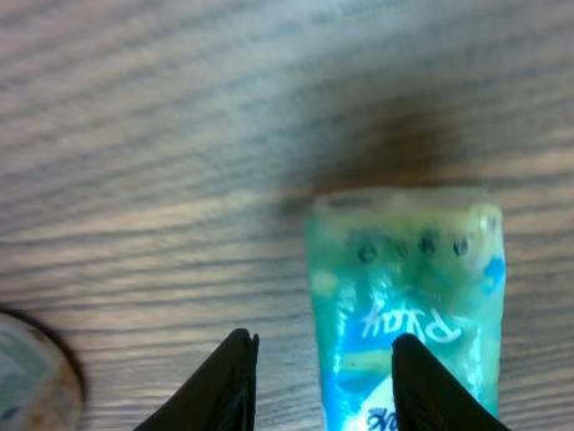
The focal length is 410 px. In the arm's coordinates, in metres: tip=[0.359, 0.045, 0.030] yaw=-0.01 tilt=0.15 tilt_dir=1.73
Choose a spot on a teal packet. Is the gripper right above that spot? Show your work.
Teal packet: pixel (404, 244)
Spot straight below the gripper: (335, 336)
Gap right in the image ≈ 0.017 m
Gap up in the image ≈ 0.023 m
Image right, in the arm's axes = (cos(yaw), sin(yaw)) = (cos(-0.01), sin(-0.01)) = (1.000, -0.010)
Image up, in the arm's axes = (-sin(yaw), cos(yaw)) = (0.010, 1.000)
Move = gap right × image right + gap up × image up = 0.017 × (1.000, -0.010) + 0.023 × (0.010, 1.000) = (0.017, 0.023) m
Goal = tip + move = (0.359, 0.045) + (0.017, 0.023) = (0.376, 0.068) m
Length of the move = √(0.017² + 0.023²) = 0.029 m
Lined up (within 0.02 m)? 0.029 ≥ 0.02, so no
